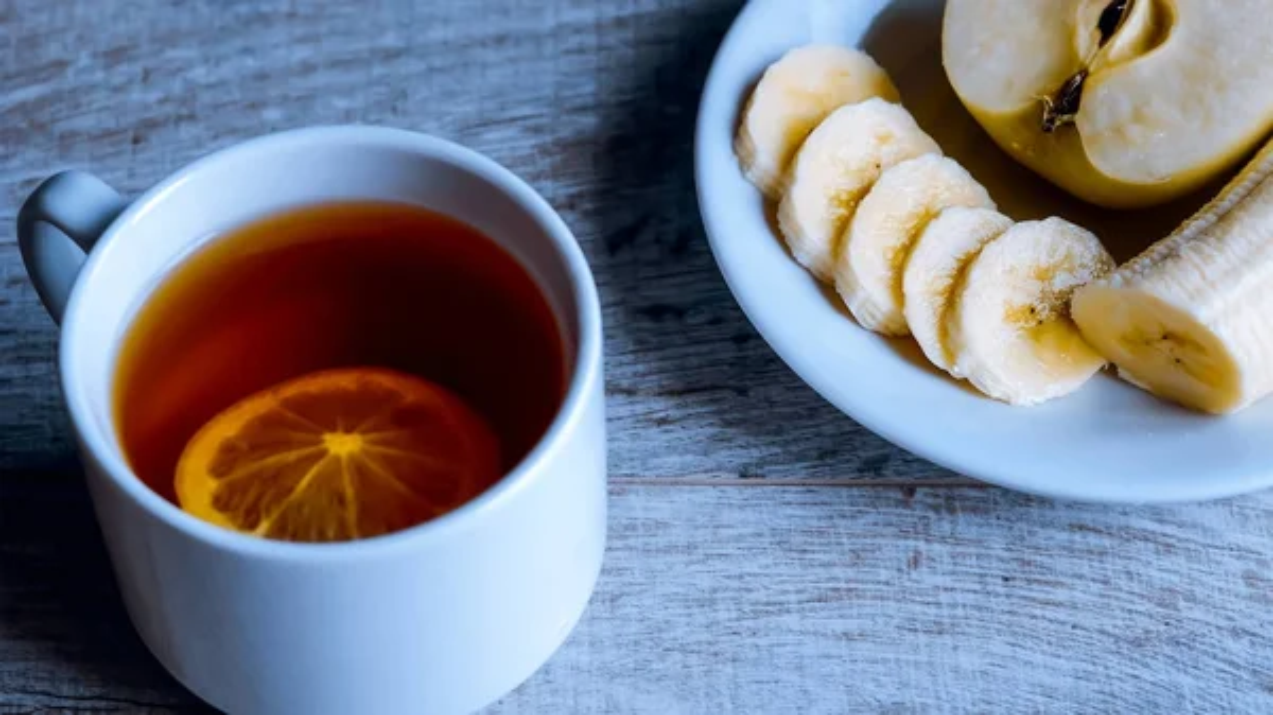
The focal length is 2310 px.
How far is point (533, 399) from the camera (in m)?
0.377
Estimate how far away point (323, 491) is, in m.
0.361
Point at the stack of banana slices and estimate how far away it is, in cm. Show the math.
Location: (917, 230)
Edge pixels: (760, 85), (1083, 382)
Size in pixels = sqrt((1083 - 760)^2 + (382 - 85)^2) = 439 px
Physical size ≈ 8.3 cm
Distance from the camera = focal length * physical size / size in pixels = 2310 * 8.3 / 439 = 43.7 cm
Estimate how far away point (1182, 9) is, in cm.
44.9
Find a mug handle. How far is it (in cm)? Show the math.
Location: (62, 232)
Edge pixels: (41, 300), (83, 172)
Size in pixels = sqrt((83 - 41)^2 + (300 - 172)^2) = 135 px
Physical size ≈ 2.1 cm
Distance from the camera = focal length * physical size / size in pixels = 2310 * 2.1 / 135 = 35.9 cm
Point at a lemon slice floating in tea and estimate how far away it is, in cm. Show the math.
Location: (338, 457)
Edge pixels: (177, 474), (495, 440)
Size in pixels = sqrt((495 - 177)^2 + (474 - 440)^2) = 320 px
Physical size ≈ 5.1 cm
Distance from the camera = focal length * physical size / size in pixels = 2310 * 5.1 / 320 = 36.8 cm
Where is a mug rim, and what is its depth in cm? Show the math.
Location: (385, 542)
Edge pixels: (71, 414), (597, 295)
Size in pixels = sqrt((597 - 71)^2 + (414 - 295)^2) = 539 px
Physical size ≈ 8.0 cm
Distance from the camera = focal length * physical size / size in pixels = 2310 * 8.0 / 539 = 34.3 cm
